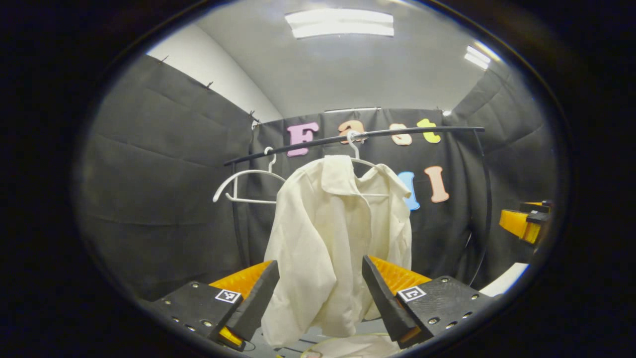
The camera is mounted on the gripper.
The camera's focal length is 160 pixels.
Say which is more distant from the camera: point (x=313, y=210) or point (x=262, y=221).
point (x=262, y=221)
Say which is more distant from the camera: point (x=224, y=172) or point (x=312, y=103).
point (x=312, y=103)
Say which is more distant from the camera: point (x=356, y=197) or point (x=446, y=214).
point (x=446, y=214)
